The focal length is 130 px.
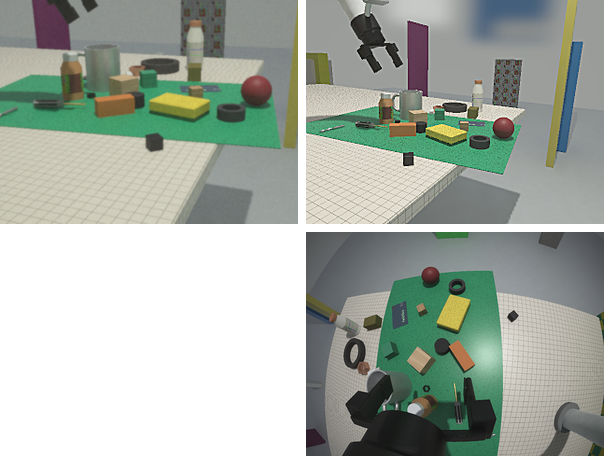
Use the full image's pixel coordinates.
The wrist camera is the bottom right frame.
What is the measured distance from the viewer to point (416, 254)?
130.2cm

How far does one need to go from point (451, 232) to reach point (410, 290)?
1467 millimetres

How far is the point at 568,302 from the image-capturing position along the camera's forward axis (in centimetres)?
91.4

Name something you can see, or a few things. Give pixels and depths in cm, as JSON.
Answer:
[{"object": "cube", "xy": [421, 360], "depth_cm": 28.7}, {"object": "nut", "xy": [424, 388], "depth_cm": 30.9}, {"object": "mug", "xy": [398, 385], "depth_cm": 25.5}, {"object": "sponge", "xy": [453, 313], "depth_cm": 32.4}, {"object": "bottle", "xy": [423, 405], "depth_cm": 23.0}, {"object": "screwdriver", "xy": [457, 409], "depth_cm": 27.6}]

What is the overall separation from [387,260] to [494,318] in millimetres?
1800

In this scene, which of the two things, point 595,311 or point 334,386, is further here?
point 595,311

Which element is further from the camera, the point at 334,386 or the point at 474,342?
the point at 334,386

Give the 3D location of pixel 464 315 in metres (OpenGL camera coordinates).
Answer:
(0.023, 0.071, -0.321)

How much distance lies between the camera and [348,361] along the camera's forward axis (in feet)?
1.13

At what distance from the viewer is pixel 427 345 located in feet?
1.11

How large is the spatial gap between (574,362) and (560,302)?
1032 mm

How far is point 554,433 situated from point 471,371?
31.5 cm

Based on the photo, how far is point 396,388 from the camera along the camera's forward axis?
0.801 feet

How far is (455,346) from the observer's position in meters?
0.30

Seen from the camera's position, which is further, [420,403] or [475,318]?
[475,318]

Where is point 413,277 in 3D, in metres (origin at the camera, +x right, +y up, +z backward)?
(-0.147, 0.236, -0.410)

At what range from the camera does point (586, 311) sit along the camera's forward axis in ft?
2.83

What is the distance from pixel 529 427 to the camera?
0.25 meters
